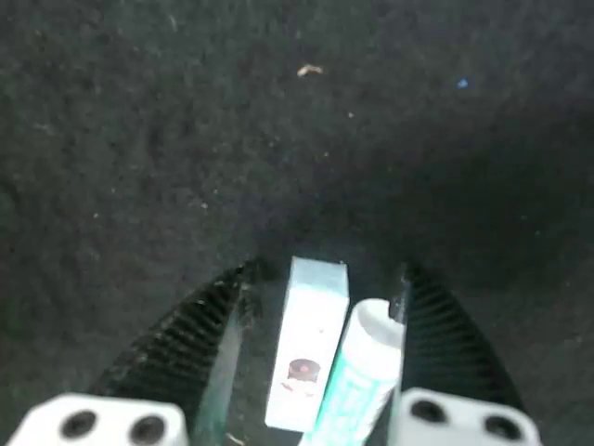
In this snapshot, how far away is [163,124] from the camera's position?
11.9cm

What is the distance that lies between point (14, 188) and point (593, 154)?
0.550 ft

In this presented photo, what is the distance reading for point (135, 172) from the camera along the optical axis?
12.7 centimetres

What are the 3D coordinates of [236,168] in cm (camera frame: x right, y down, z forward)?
(-1.6, -1.4, 12.1)

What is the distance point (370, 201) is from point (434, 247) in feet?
0.082

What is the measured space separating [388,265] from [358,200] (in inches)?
1.03

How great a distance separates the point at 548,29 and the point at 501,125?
0.024 meters

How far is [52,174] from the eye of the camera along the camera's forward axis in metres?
0.131

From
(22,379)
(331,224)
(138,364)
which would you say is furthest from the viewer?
(22,379)

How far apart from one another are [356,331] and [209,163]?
0.067m

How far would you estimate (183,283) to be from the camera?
0.145 m

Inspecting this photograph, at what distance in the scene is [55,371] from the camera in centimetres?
17.8

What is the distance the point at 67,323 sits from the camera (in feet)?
0.534

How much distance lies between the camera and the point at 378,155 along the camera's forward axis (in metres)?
0.115

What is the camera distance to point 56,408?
0.075 metres

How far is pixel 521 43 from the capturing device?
100mm

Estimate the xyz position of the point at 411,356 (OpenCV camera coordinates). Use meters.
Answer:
(0.026, 0.030, 0.092)

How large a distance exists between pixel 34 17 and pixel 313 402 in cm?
14.1

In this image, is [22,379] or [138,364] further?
[22,379]

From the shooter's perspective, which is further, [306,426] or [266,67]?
[306,426]

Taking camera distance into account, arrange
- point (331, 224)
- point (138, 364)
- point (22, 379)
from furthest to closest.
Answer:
point (22, 379)
point (331, 224)
point (138, 364)

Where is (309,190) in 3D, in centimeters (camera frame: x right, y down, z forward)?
(0.5, -0.7, 12.3)
